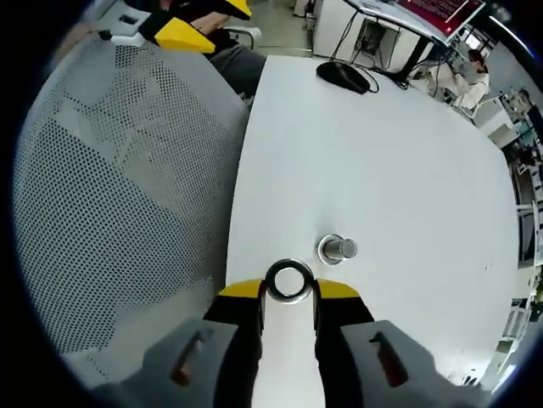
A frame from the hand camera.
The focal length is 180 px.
Question: how far away is the short threaded metal stud at (x=337, y=249) from the camera in this shot
In mm, please. No need to be exact.
Answer: 157 millimetres.

Question: I need to know which is nearer the camera, the black computer mouse at (x=344, y=76) or the steel washer at (x=288, y=282).
Answer: The steel washer.

Question: Depth order question: does the point at (x=316, y=48) come after the white table at (x=382, y=153) going away from the camera? (Y/N)
Answer: Y.

Question: How far away does the point at (x=186, y=76) sit from the point where this was shot (mm)? No need to be exact.
Answer: 150 millimetres.

Question: Report the point-to-point distance between the point at (x=344, y=229) and the short threaded metal stud at (x=337, y=249). In mm, please. No need to be exact.
Answer: 72 millimetres.

Question: Looking at this photo, is the point at (x=343, y=78) or the point at (x=344, y=229) farther from where the picture was taken?
Answer: The point at (x=343, y=78).

Question: Please give distance of the steel washer at (x=288, y=282) from the black computer mouse at (x=344, y=76). In mm, please. No need to be exact.
Answer: 363 millimetres.

Question: Estimate the distance between the camera and the point at (x=204, y=128). In mm, please. No need to be exact.
Answer: 201 millimetres.

